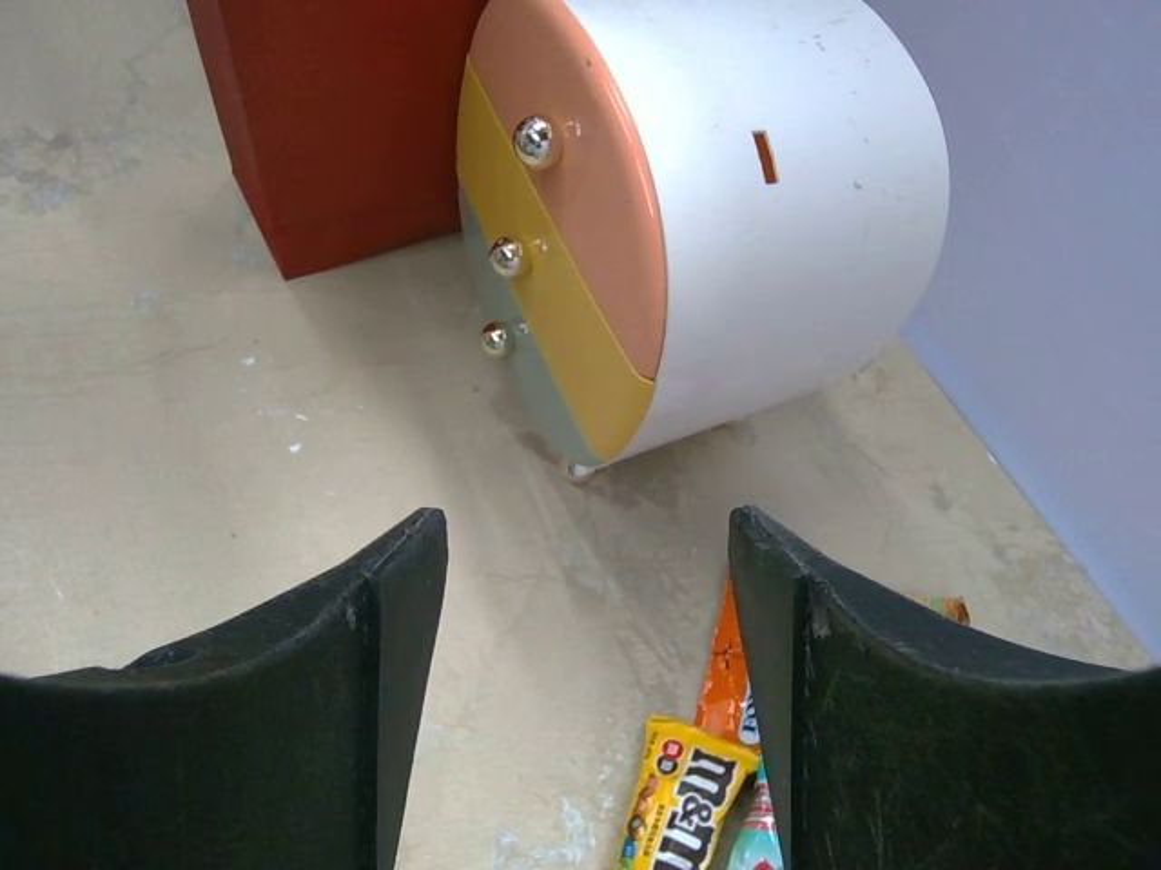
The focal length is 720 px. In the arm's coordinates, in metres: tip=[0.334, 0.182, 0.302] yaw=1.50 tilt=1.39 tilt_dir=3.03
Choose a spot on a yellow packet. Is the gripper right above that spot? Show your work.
Yellow packet: at (695, 771)
Spot straight below the gripper: (486, 713)
Error right in the image ≈ 0.113 m
Error up in the image ≈ -0.030 m
Image right, in the arm's axes = (cos(yaw), sin(yaw)) = (cos(1.50), sin(1.50)) = (0.071, 0.997)
Image up, in the arm's axes = (-sin(yaw), cos(yaw)) = (-0.997, 0.071)
Move = error right × image right + error up × image up = 0.113 × (0.071, 0.997) + (-0.030) × (-0.997, 0.071) = (0.038, 0.111) m
Target = tip + move = (0.334, 0.182) + (0.038, 0.111) = (0.372, 0.293) m
Distance to move = √(0.038² + 0.111²) = 0.117 m
Lined up (within 0.02 m)? 0.117 ≥ 0.02, so no
